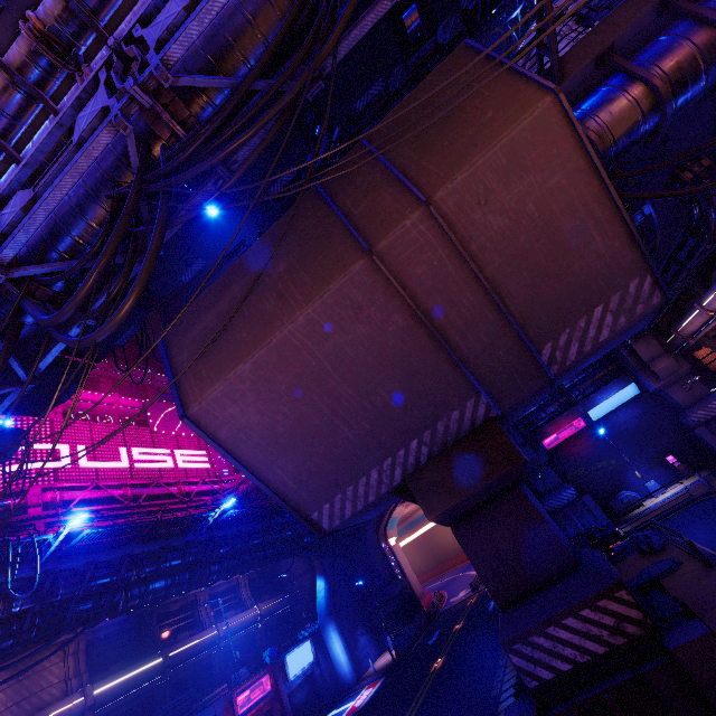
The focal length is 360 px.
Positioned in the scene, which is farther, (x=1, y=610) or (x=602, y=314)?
(x=1, y=610)

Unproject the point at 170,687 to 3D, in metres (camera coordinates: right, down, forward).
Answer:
(-13.59, 23.90, 25.97)

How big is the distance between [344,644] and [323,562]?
22.4 ft

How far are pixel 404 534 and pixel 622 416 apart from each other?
54983mm

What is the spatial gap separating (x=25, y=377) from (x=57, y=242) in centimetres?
388

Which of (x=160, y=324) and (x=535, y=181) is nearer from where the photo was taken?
(x=535, y=181)

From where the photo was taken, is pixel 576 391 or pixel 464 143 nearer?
pixel 464 143

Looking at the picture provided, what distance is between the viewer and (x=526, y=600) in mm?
7680

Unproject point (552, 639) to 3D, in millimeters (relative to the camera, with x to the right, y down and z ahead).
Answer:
(3823, 5541, 7051)

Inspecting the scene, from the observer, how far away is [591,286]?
7.59 metres

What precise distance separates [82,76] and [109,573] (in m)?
19.1

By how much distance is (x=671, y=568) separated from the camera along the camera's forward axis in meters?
15.5

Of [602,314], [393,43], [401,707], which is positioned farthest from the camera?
[401,707]

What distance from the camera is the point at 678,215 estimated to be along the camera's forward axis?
19297 mm

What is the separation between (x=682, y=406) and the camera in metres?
27.8

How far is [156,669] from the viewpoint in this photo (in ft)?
81.7

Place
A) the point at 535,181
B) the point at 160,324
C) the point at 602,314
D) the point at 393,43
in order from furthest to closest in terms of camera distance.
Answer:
the point at 160,324, the point at 393,43, the point at 602,314, the point at 535,181

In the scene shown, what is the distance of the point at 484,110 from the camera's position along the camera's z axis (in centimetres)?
695

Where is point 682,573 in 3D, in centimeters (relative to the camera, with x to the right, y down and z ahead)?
(1340, 888, 1476)

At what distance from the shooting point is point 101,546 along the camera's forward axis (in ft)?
52.5

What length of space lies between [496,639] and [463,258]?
23.5 m

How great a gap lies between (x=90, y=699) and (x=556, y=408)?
1562 inches

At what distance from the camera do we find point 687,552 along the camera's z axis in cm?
1606
